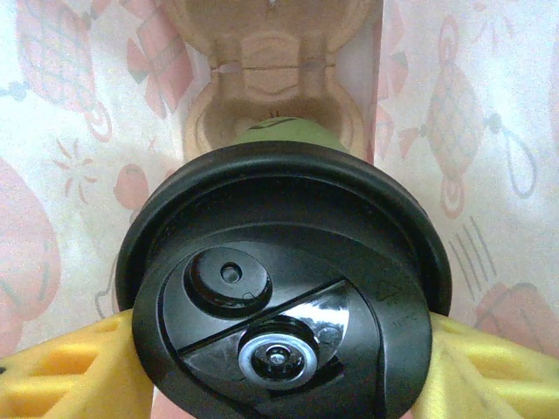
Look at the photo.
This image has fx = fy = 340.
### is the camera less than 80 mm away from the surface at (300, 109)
no

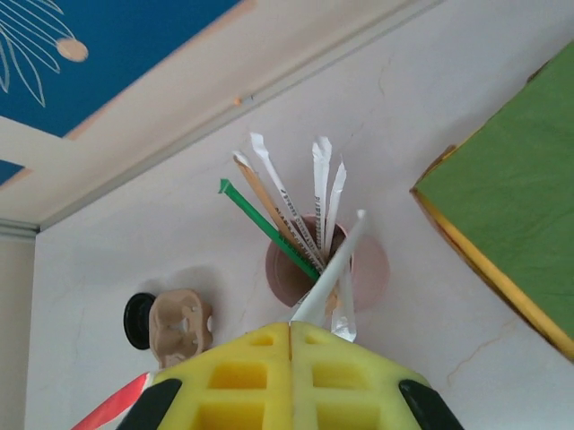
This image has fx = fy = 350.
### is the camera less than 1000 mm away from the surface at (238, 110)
yes

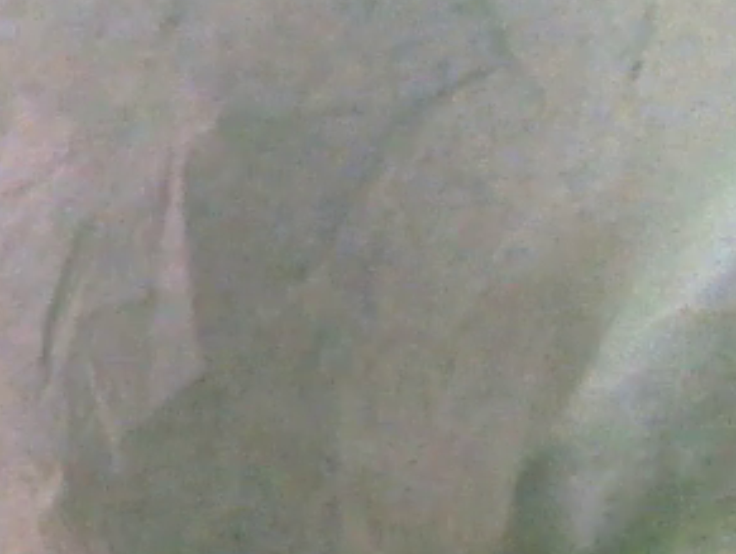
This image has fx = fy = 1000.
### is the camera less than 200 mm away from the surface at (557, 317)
yes

